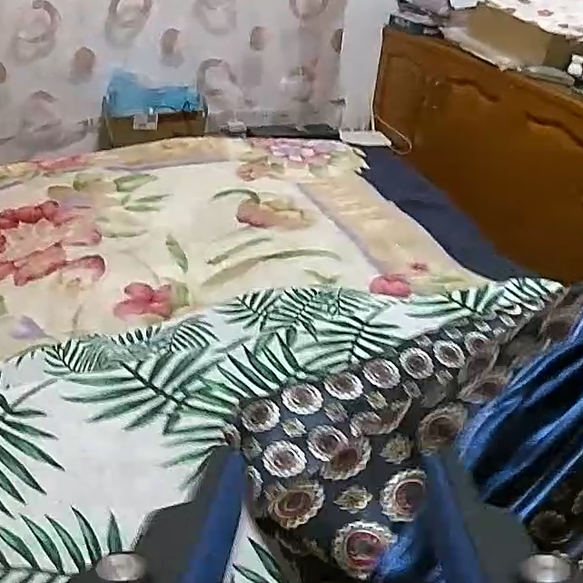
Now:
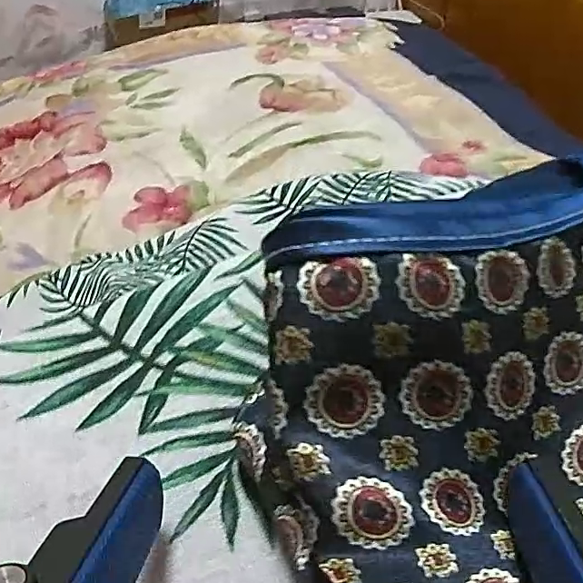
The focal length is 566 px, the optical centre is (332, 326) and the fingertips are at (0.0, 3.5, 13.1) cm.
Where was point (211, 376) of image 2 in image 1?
[206, 407]
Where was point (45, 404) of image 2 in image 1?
[103, 415]
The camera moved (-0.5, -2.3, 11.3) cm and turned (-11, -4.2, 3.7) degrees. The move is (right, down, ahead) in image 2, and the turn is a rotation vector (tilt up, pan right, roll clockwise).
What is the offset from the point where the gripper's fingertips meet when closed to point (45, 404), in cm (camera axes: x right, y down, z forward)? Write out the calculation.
Match in image 1: (103, 415)
Lens distortion: large, but it has little effect on this depth
With the camera's turn undone = (103, 415) rotated by (11, 4.2, -3.7) degrees = (155, 317)
Shift in x = 155 - 45 = 110 px
Pixels from centre = 155 - 332 = -177 px
Depth = (focal length · move right - pixels from centre · move ahead) / shift = (566 · (-0.5) - (-177) · 11.3) / 110 = (-283 - (-2000.1)) / 110 = 1717.1 / 110 = 15.6 cm
Right of the camera ≈ -8.8 cm
Down from the camera ≈ 2.4 cm
From the fingertips = (right, down, depth) - fingertips = (-8.8, 2.4, 15.6) - (0.0, 3.5, 13.1) = (-8.8, -1.1, 2.5) cm
Between the fingers? no
